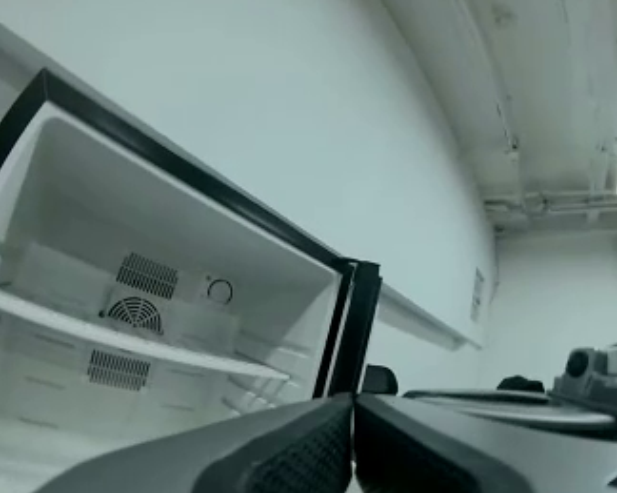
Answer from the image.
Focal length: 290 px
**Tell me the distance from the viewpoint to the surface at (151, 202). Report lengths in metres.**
~0.30 metres

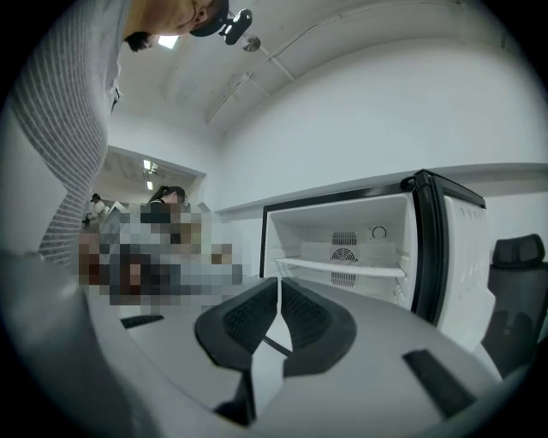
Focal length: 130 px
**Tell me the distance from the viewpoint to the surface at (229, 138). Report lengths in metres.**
~2.24 metres

